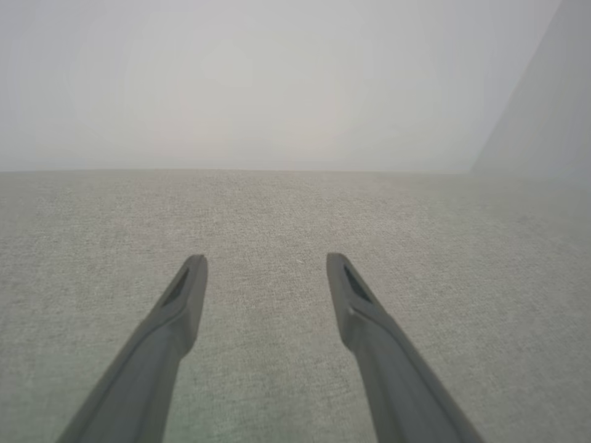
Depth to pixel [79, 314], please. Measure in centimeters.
16.2 centimeters.

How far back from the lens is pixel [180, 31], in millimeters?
388 millimeters.

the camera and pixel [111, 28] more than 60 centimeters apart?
No.

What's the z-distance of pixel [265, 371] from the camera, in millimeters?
156 millimeters.

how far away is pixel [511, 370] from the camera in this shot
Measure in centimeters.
18.3 centimeters.

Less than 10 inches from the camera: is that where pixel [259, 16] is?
No.

